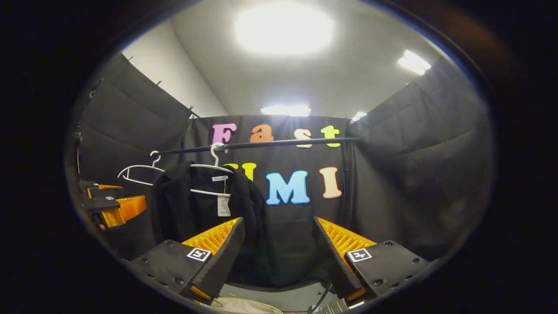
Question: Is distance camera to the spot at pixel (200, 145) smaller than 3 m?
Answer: Yes

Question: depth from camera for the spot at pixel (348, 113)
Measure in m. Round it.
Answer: ~3.16 m

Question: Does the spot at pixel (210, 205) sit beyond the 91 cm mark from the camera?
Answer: No

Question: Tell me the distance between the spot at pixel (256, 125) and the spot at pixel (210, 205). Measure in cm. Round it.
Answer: ~115 cm

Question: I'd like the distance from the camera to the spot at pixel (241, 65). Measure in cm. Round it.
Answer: ~183 cm

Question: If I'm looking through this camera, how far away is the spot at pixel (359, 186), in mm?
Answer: ~1003 mm

